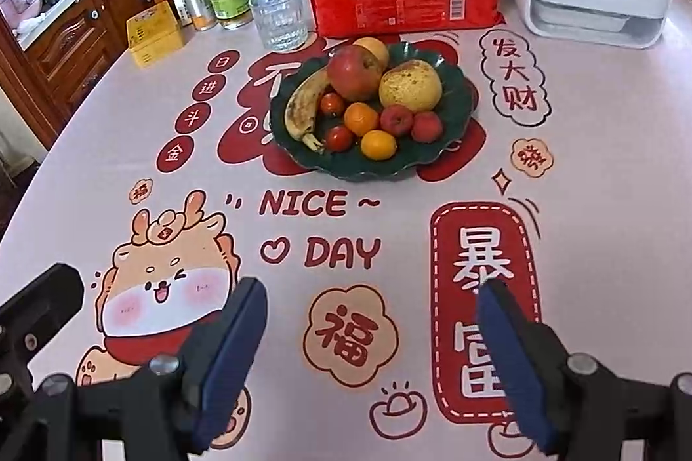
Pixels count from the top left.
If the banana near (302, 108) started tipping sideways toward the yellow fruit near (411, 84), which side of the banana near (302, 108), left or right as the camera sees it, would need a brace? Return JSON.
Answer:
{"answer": "right"}
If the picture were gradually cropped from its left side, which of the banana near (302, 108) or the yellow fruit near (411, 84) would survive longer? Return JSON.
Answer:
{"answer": "the yellow fruit"}
